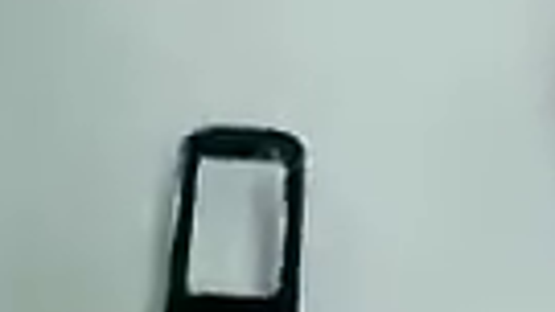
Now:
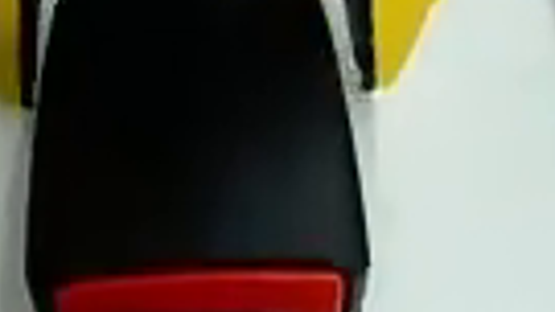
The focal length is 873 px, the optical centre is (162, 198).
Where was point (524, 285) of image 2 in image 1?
out of view
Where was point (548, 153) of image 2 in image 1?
out of view
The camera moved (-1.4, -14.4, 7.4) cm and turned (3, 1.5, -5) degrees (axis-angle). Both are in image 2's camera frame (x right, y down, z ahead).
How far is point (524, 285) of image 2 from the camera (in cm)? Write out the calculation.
Same point in image 1: out of view, so can't triangulate
Depth ~ 15.2 cm
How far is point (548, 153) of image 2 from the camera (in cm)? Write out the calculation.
Same point in image 1: out of view, so can't triangulate
Depth ~ 16.4 cm
